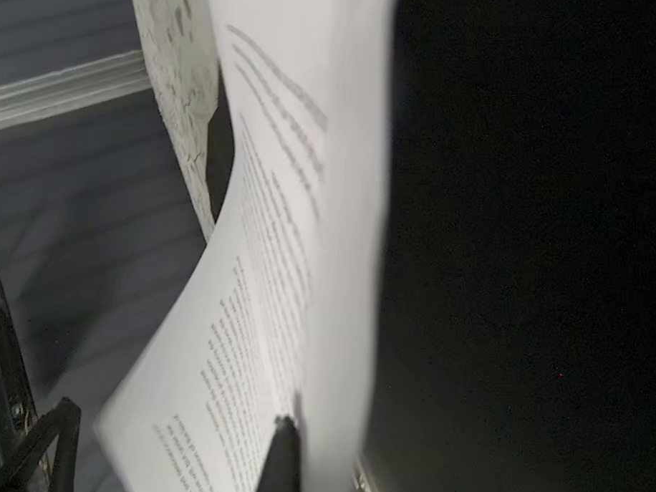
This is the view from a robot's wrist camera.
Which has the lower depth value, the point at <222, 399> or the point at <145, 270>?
the point at <222, 399>
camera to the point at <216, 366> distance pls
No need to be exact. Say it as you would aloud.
one hundred fifty-two millimetres
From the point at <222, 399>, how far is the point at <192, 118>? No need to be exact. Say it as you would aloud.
three hundred sixteen millimetres
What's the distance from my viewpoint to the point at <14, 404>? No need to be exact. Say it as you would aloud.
five hundred sixty-eight millimetres
